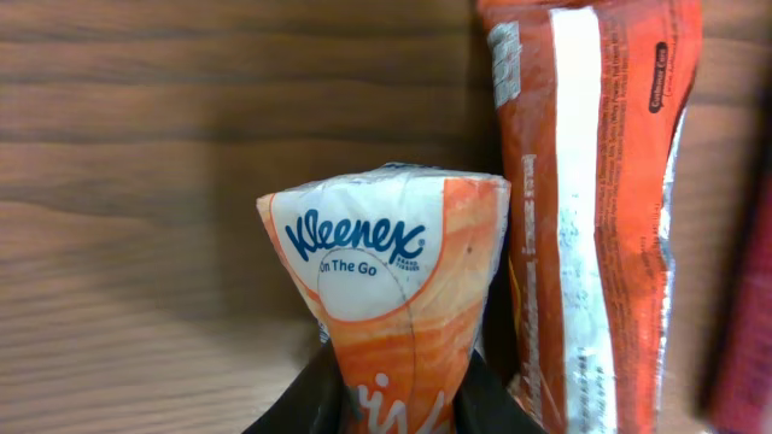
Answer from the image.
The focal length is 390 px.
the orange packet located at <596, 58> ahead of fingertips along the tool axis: 1.6 centimetres
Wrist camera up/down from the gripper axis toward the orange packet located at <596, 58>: Up
